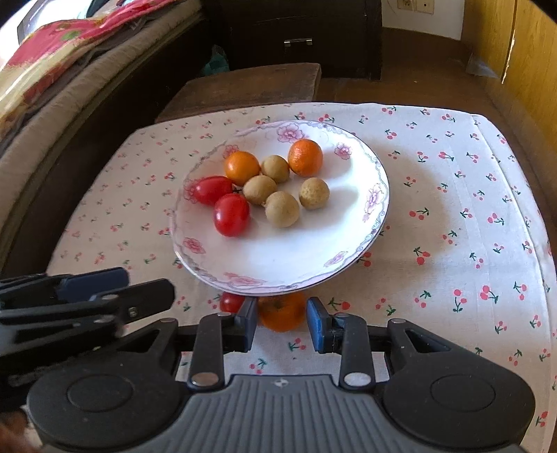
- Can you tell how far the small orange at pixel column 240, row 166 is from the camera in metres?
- 0.227 meters
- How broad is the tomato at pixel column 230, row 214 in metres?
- 0.030 meters
